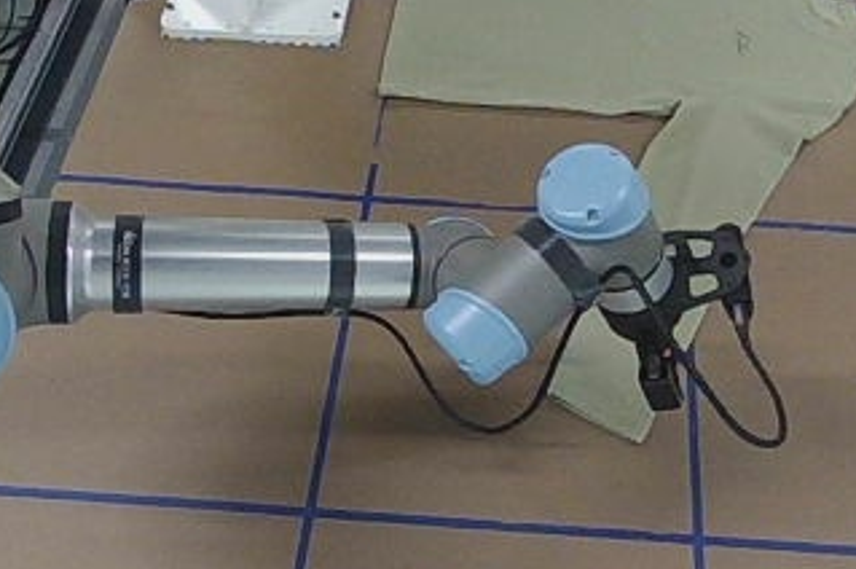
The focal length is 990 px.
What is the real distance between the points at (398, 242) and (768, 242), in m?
0.575
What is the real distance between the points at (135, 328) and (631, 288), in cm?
64.9
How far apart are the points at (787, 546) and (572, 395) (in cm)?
26.7
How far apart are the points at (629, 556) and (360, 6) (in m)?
0.872
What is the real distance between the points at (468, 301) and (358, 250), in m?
0.138
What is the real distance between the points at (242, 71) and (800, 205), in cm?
77.6
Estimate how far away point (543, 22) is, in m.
1.442
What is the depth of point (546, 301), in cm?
71.5
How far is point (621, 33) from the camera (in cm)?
142.4
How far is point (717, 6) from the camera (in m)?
1.454
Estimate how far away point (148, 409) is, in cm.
109.0
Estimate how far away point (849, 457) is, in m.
1.060
